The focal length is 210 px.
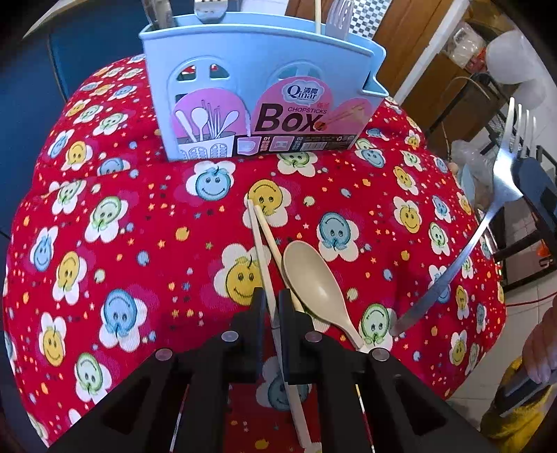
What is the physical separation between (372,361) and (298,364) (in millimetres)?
28

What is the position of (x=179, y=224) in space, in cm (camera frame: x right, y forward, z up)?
(-6.2, 13.2, 0.9)

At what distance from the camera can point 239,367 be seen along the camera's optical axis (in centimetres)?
6.8

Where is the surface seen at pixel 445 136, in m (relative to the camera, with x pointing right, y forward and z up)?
(0.634, 0.536, 0.376)

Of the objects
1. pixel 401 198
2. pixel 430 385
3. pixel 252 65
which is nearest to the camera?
pixel 252 65

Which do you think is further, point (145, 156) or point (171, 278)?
point (145, 156)

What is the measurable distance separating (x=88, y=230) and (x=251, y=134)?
14.2 cm

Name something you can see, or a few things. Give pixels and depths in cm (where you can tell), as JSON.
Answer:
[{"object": "red-clothed desk", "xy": [139, 216], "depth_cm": 12.8}, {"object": "metal fork", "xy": [506, 184]}, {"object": "beige spoon", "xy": [315, 278], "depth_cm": 12.8}]

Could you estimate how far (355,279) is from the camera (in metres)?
0.14

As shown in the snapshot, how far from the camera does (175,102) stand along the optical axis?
104 millimetres

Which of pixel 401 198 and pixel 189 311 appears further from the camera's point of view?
pixel 401 198

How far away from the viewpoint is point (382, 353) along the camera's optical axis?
0.215ft

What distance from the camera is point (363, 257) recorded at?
0.15 metres

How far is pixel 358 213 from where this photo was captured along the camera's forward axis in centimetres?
16.4

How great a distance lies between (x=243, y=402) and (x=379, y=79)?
1636 millimetres

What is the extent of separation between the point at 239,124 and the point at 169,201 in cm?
7.3

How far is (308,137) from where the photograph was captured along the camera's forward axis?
167 mm

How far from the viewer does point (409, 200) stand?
18.5cm
